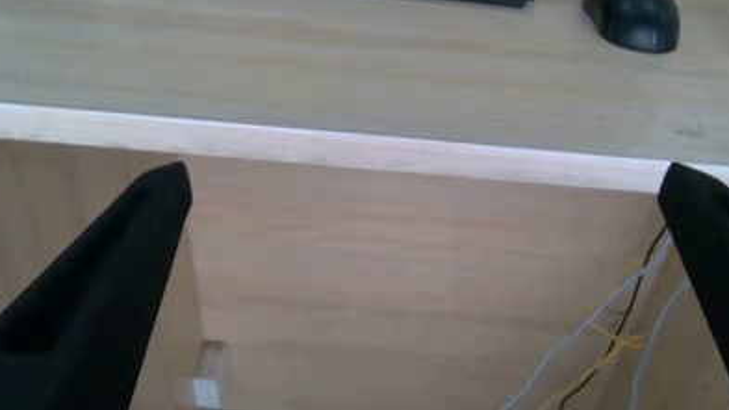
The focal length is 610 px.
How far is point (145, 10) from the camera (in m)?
0.364
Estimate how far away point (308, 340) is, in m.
1.028
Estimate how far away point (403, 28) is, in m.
0.371
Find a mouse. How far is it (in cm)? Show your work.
Position in the image: (631, 8)
Edge pixels: (583, 6), (679, 22)
Size in the image = √((679 - 583)² + (22 - 6)²) = 97 px
Actual size ≈ 6.1 cm
Distance from the camera = focal length × actual size / size in the image = 610 × 6.1 / 97 = 38.4 cm
